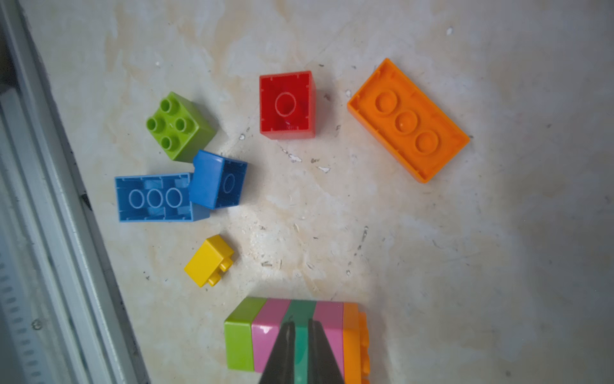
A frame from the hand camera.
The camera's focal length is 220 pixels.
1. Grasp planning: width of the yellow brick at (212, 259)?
0.022 m
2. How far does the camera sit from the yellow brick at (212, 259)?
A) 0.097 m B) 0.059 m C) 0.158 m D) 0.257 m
C
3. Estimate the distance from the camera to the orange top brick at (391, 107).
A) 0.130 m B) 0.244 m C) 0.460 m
A
